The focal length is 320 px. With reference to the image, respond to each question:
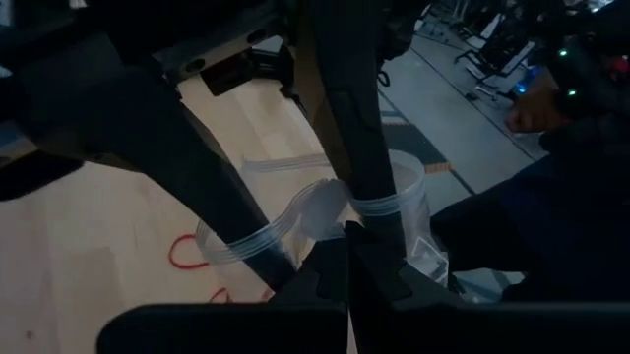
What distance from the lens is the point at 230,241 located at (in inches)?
3.32

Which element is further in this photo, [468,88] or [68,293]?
[468,88]

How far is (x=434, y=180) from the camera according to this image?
2.176 metres

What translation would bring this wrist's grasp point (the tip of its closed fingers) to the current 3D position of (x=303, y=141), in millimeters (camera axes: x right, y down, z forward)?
(-33, -84, 424)

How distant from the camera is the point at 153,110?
7.5 centimetres

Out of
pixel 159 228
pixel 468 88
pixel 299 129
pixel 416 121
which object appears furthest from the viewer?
pixel 468 88

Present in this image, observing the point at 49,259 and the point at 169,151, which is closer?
the point at 169,151

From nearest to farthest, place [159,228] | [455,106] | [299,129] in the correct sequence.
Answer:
[159,228] < [299,129] < [455,106]

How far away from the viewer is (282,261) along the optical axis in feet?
0.287

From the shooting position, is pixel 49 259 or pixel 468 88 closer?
pixel 49 259

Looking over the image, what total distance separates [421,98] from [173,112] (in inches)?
132.44

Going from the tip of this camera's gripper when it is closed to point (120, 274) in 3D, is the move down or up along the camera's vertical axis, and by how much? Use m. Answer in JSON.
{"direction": "down", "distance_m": 0.064}

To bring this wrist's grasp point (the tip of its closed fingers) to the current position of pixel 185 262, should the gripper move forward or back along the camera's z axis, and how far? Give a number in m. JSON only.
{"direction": "forward", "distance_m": 0.200}

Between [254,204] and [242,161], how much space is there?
0.356m

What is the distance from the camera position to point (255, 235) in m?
0.085

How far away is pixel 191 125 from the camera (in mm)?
79

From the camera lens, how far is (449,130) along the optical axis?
292.2cm

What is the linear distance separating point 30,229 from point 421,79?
3815mm

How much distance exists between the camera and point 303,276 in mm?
68

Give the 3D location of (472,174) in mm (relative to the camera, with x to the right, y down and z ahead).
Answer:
(1225, -41, 2508)

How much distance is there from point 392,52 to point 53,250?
706mm

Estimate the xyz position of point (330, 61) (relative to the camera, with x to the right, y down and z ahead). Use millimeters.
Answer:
(3, -31, 83)

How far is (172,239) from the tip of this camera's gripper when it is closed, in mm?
265

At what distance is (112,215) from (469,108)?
3957 millimetres

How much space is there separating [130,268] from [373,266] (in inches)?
11.17

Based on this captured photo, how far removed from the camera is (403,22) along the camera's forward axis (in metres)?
0.691

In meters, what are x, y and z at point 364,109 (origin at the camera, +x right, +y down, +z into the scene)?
(0.013, -0.019, 0.087)
